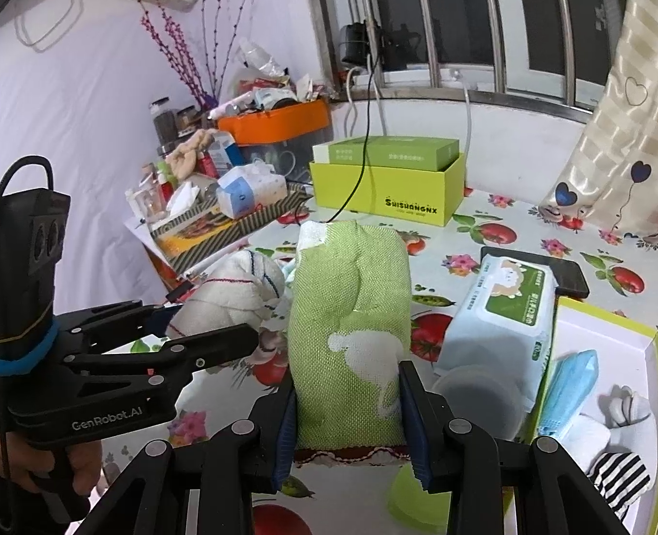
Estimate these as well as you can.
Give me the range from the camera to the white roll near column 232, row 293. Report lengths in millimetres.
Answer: 158
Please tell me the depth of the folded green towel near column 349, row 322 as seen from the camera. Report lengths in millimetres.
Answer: 110
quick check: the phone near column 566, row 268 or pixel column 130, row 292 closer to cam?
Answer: phone near column 566, row 268
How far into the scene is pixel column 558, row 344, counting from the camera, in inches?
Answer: 9
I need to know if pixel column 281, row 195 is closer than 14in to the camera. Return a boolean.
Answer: false
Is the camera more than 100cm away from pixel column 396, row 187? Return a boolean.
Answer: false
